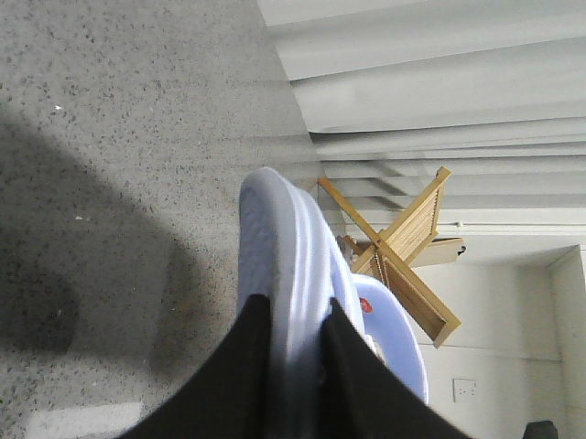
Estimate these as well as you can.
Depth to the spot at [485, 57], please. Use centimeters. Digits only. 66.8
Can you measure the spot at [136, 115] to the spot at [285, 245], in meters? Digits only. 0.247
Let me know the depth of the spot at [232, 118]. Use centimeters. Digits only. 49.1
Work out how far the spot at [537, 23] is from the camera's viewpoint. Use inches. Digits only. 23.2
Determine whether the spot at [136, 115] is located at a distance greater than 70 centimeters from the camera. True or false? false
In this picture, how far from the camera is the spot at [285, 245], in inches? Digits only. 4.2
